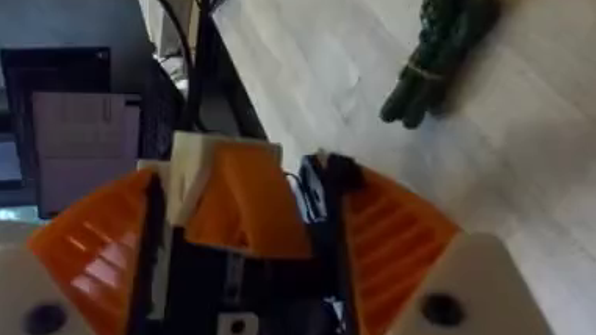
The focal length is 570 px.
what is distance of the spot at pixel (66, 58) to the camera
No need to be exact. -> around 173 cm
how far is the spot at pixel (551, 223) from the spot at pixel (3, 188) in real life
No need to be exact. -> around 332 cm
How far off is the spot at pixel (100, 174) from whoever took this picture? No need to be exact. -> around 122 cm
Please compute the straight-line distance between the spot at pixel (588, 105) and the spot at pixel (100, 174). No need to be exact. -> around 111 cm
